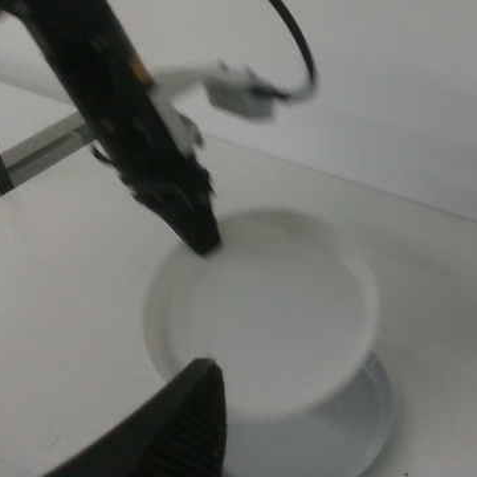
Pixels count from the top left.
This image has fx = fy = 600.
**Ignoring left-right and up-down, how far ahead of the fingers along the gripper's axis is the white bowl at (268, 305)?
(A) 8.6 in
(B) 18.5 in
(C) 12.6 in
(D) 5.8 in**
C

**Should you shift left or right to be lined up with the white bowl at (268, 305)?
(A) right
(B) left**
B

